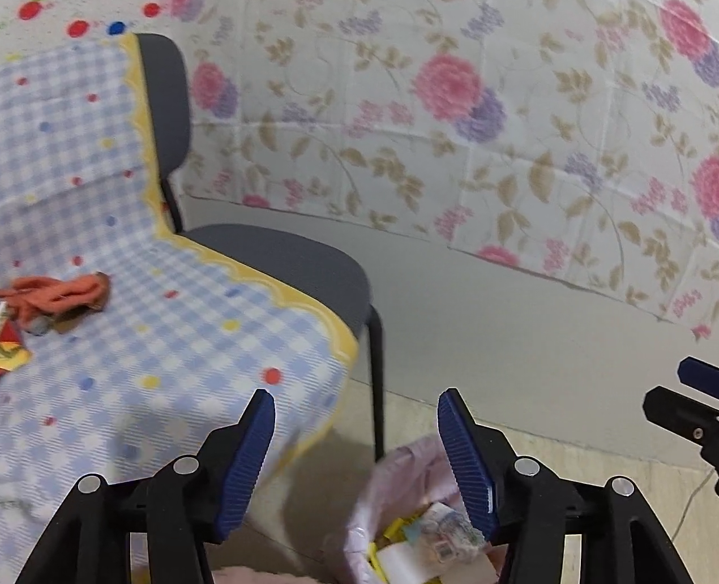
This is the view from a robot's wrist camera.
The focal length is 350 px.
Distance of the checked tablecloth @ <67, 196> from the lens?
About 33.1 cm

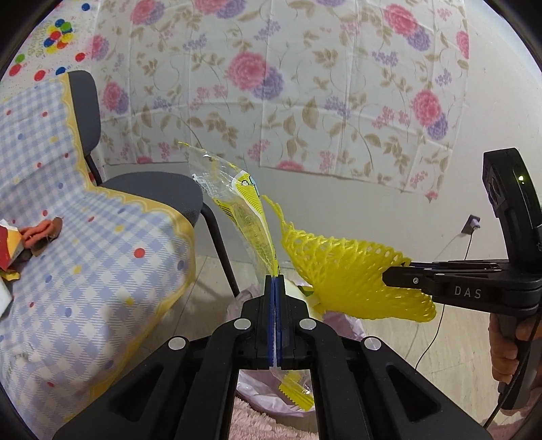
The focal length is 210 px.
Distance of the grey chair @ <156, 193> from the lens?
About 31.4 cm

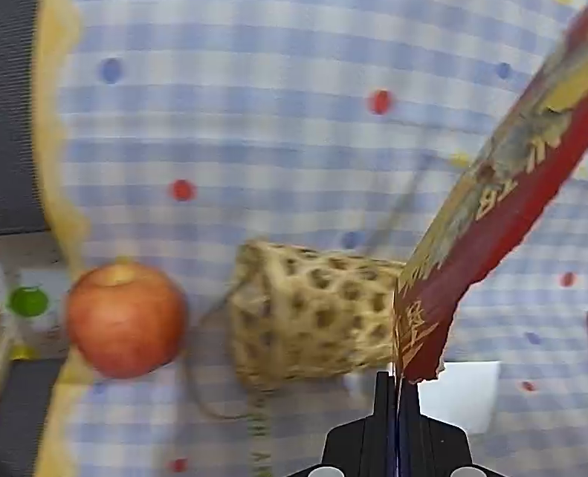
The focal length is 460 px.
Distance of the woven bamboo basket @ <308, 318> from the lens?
About 23.2 cm

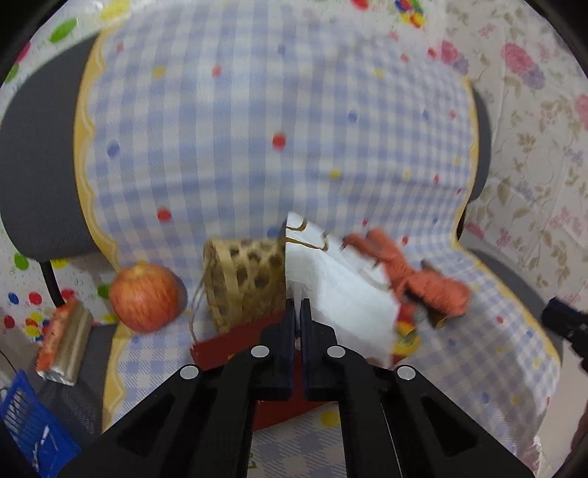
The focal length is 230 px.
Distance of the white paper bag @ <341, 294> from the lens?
About 15.8 cm

